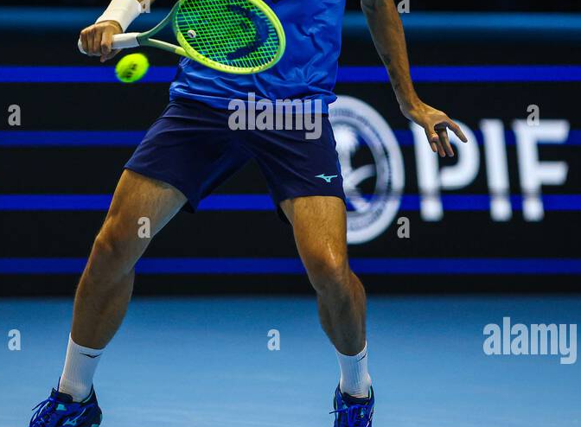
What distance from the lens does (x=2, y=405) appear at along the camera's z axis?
249 inches

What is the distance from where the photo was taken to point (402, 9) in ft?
28.6

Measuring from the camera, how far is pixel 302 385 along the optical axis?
6.88 metres

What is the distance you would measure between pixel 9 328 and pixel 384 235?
6.59ft

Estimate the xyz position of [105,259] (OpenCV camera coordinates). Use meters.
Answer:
(-0.53, 0.13, 4.98)

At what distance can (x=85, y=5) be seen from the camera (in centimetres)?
870

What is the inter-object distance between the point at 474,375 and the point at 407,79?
224 cm

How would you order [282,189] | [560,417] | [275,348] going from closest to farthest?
[282,189] < [560,417] < [275,348]

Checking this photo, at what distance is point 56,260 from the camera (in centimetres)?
874

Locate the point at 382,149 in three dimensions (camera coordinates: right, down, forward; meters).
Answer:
(0.46, -0.32, 8.77)

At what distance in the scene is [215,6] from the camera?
4.88 meters

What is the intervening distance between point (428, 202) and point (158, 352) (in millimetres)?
1927

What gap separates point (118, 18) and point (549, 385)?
309cm

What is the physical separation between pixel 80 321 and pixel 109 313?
0.29ft

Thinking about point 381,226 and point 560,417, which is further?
point 381,226

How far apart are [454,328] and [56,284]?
2.02 m

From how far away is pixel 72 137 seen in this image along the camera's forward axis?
8.72 m

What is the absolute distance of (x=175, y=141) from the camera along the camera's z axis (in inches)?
197

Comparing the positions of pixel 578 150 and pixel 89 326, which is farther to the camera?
pixel 578 150

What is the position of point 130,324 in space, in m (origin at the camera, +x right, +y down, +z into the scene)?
(-0.75, 0.52, 8.19)

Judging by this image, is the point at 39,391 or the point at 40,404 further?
the point at 39,391

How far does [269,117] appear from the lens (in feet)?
16.5

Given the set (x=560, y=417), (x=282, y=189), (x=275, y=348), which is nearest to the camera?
(x=282, y=189)
